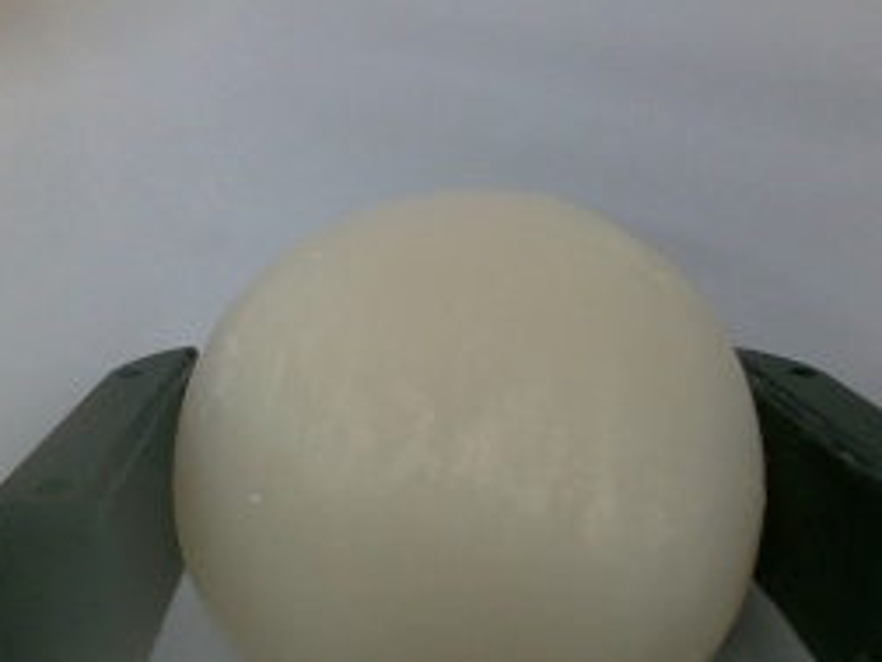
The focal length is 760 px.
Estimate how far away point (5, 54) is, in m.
0.167
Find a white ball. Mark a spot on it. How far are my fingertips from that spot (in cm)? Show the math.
Where the fingertips would meet: at (451, 394), depth ≈ 11.2 cm
White ball: at (470, 450), depth ≈ 7.0 cm
Ahead = object depth - fingertip depth = 7.0 - 11.2 = -4.2 cm
Right of the fingertips ≈ -0.1 cm
Down from the fingertips ≈ 0.3 cm
Straight-line distance = √(ahead² + right² + down²) = √((-4.2)² + (-0.1)² + 0.3²) = 4.2 cm
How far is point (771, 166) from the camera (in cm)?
12.8
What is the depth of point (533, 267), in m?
0.079
